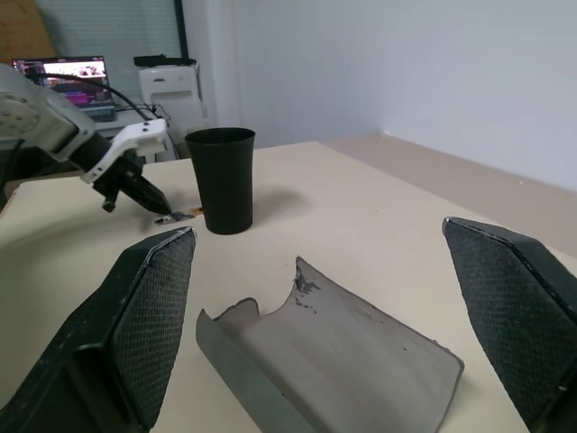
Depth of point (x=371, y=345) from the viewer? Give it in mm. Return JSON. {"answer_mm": 268}
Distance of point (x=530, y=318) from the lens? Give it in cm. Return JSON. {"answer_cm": 7}
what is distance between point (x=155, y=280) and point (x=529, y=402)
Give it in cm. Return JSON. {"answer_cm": 8}
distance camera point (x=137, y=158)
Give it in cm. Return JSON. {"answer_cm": 43}
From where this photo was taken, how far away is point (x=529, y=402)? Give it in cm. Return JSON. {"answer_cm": 7}
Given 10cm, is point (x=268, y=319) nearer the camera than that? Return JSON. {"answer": false}
